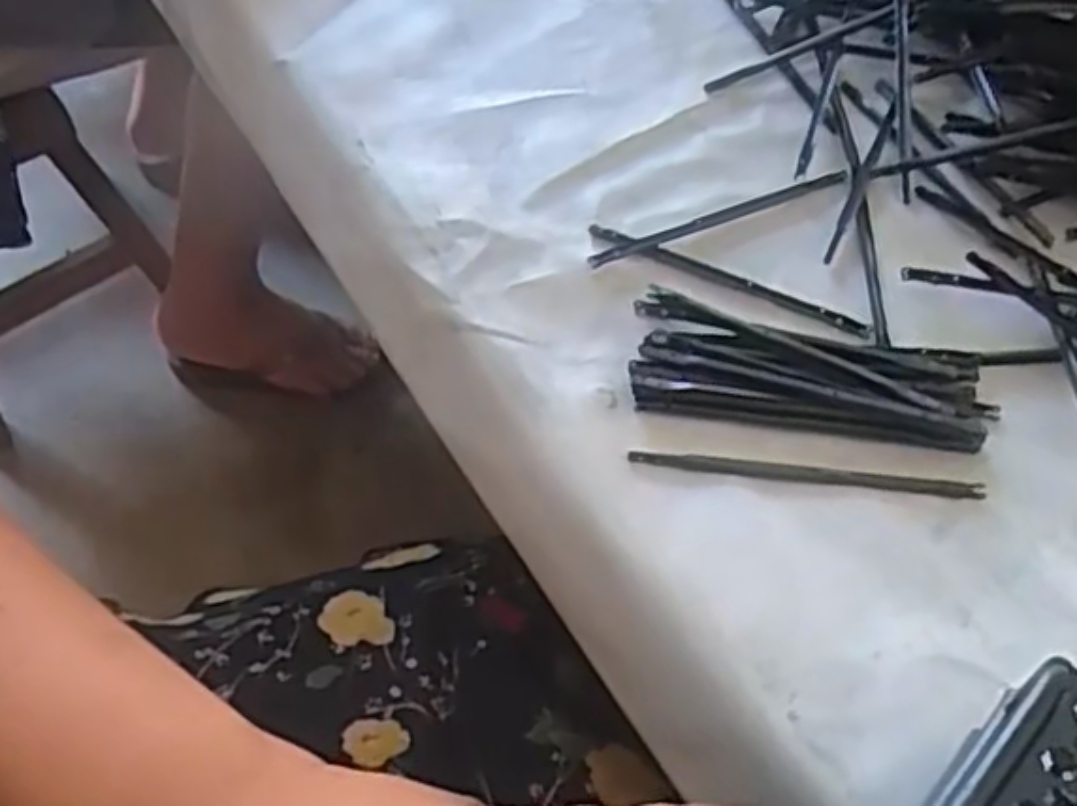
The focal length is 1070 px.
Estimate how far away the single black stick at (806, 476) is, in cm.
41.9
